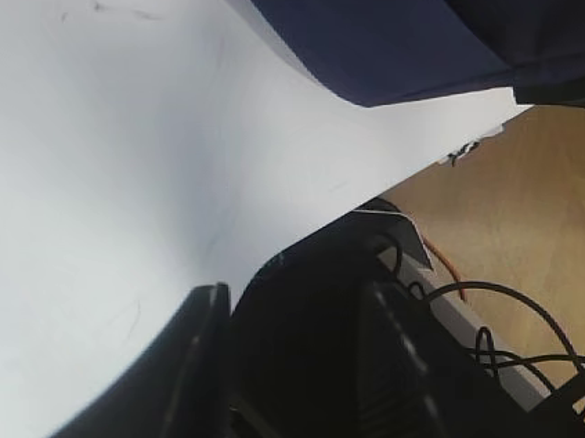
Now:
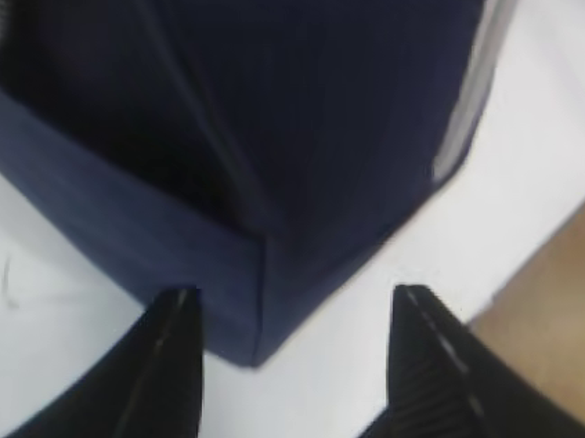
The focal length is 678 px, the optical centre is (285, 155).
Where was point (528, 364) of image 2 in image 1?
[475, 257]
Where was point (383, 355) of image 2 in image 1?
[399, 146]
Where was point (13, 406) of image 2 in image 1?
[84, 95]
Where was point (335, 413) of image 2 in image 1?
[347, 182]
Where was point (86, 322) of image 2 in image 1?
[157, 42]
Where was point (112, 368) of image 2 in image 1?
on the gripper
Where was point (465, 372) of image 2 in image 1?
on the gripper
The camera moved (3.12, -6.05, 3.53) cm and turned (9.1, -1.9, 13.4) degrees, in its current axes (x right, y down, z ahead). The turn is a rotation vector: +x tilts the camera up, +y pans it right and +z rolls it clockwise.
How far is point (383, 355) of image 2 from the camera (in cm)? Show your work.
In image 1: (399, 146)
Lens distortion: small
Corrected for the turn = (399, 146) rotated by (-9.1, 1.9, -13.4) degrees = (430, 224)
Shift in y = 224 - 355 = -131 px
Pixels from centre = 224 - 155 = 69 px
Depth = (focal length * move down - pixels from centre * move ahead) / shift = (678 * (-6.05) - 69 * 3.53) / (-131) = (-4101.9 - 243.57) / (-131) = -4345.47 / (-131) = 33.2 cm
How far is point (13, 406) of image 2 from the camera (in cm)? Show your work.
In image 1: (84, 95)
Lens distortion: small
Corrected for the turn = (84, 95) rotated by (-9.1, 1.9, -13.4) degrees = (112, 247)
Shift in y = 247 - 406 = -159 px
Pixels from centre = 247 - 155 = 92 px
Depth = (focal length * move down - pixels from centre * move ahead) / shift = (678 * (-6.05) - 92 * 3.53) / (-159) = (-4101.9 - 324.76) / (-159) = -4426.66 / (-159) = 27.8 cm
